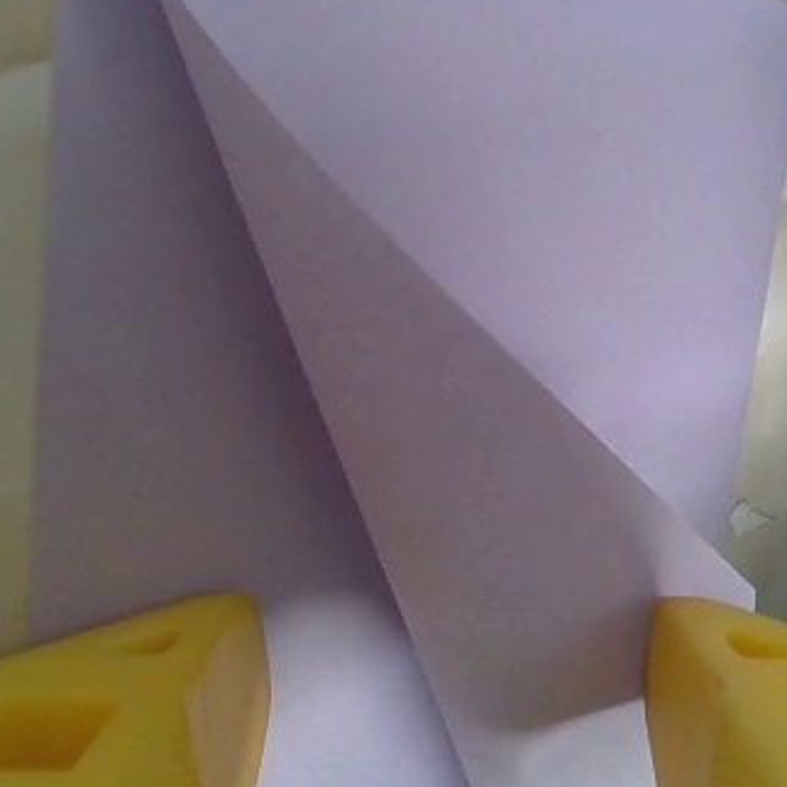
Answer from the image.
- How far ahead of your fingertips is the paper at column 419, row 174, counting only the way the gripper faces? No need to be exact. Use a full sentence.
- The remaining forward travel before the fingers are even with the paper at column 419, row 174 is 2 centimetres.
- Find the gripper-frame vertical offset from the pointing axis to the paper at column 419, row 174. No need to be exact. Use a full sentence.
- The TCP, moving up or down in the end effector's frame to center on the paper at column 419, row 174, needs to go 4 centimetres up.
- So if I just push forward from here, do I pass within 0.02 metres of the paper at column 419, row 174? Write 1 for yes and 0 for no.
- 0
